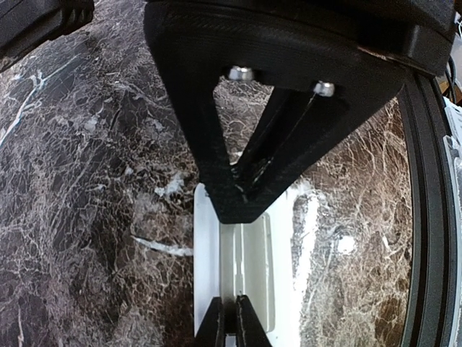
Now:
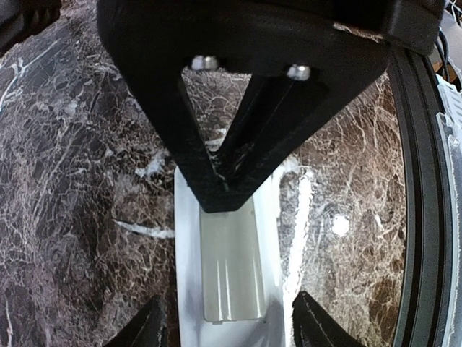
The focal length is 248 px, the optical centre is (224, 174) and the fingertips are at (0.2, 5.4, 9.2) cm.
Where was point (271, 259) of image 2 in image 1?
[283, 278]
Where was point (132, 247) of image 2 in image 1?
[150, 263]
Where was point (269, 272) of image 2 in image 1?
[282, 290]
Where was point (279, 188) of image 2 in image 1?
[292, 210]
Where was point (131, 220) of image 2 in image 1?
[149, 237]
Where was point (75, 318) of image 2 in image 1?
[89, 329]
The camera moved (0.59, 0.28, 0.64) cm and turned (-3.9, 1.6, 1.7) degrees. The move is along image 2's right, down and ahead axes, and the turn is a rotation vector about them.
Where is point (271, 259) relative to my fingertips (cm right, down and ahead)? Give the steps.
In image 1: (283, 278)
Lens distortion: too large to triangulate
Depth ≈ 11.8 cm
Right of the camera ≈ 2.3 cm
Down from the camera ≈ 4.2 cm
Offset = (right, down, depth) - fingertips = (2.3, 4.2, 11.8) - (0.2, 5.4, 9.2) = (2.1, -1.2, 2.6) cm
Between the fingers? no
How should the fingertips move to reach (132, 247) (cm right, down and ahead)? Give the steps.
In image 1: (150, 263)
Lens distortion: too large to triangulate
Depth ≈ 12.0 cm
Right of the camera ≈ -4.8 cm
Down from the camera ≈ 3.8 cm
Offset = (right, down, depth) - fingertips = (-4.8, 3.8, 12.0) - (0.2, 5.4, 9.2) = (-5.0, -1.6, 2.8) cm
Between the fingers? no
